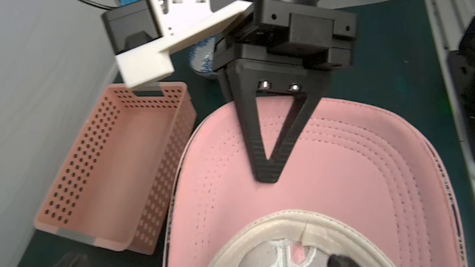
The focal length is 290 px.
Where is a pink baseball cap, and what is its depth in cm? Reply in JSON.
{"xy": [360, 198], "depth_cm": 18.6}
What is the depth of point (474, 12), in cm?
53.1
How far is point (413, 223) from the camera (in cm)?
16.8
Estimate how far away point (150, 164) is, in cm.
58.2
